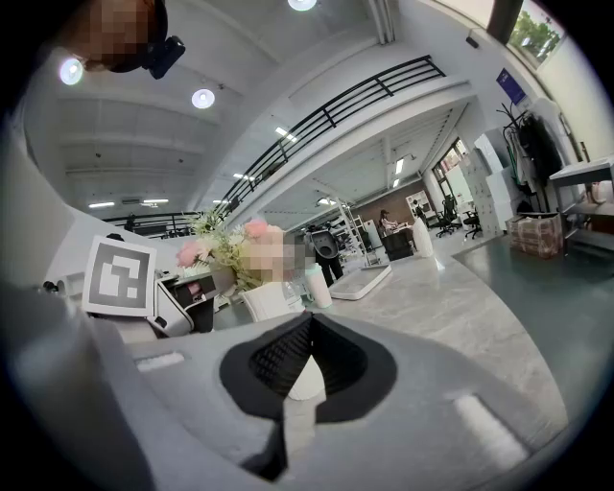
What's the depth to the spot at pixel (370,286)?
0.6m

Based on this photo, what's the distance between the spot at pixel (362,274) and the spot at pixel (365,207)?
6.1m

The spot at pixel (365,207) vs the spot at pixel (381,141), which is nearer the lens?
the spot at pixel (381,141)

What's the camera's distance to the spot at pixel (362,274)?
0.8m

